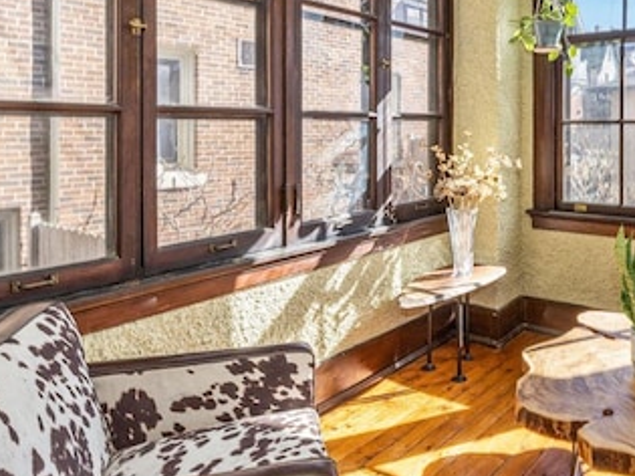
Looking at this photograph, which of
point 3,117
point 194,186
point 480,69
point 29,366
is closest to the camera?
point 29,366

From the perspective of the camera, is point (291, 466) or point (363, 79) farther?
point (363, 79)

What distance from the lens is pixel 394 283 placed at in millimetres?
3104

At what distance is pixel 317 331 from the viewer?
2.75 metres

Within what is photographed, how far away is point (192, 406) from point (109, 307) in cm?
45

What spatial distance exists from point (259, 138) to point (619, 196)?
202 cm

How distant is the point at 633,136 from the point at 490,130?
2.60 feet

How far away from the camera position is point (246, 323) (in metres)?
2.45

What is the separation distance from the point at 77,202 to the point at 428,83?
6.49 ft

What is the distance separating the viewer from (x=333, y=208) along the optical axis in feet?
9.40

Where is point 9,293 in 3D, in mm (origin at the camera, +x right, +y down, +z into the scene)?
(-825, 140, 1931)

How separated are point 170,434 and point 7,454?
0.53m

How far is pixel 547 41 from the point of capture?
2967mm

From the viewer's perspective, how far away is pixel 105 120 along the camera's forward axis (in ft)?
6.90

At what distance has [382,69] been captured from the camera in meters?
2.96

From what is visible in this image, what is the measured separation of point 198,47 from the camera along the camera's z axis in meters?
2.30

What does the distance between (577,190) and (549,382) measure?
6.05ft

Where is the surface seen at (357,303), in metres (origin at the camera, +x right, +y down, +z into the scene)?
(0.20, 0.30, 2.92)

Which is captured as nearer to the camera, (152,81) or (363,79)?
(152,81)

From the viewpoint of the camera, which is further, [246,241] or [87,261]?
[246,241]

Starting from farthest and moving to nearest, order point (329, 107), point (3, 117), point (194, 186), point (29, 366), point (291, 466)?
point (329, 107) → point (194, 186) → point (3, 117) → point (29, 366) → point (291, 466)

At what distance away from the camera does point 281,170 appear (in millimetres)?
2567

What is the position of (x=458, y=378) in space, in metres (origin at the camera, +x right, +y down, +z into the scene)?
(0.70, 0.68, 3.02)
